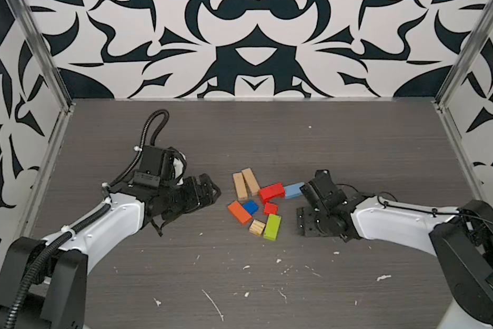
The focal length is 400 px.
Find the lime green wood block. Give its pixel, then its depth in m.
(273, 223), 0.956 m
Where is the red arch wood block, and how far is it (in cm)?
(273, 191), 99.9 cm
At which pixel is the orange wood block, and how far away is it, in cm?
(234, 207), 99.5 cm
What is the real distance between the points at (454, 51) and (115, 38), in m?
0.969
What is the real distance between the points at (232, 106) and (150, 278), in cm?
59.8
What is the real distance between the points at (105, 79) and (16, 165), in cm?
35.8
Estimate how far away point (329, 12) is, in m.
1.056
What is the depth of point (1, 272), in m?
0.461
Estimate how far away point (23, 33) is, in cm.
105.7
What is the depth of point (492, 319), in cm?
47.7
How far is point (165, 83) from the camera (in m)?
1.239
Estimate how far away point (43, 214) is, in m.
1.022
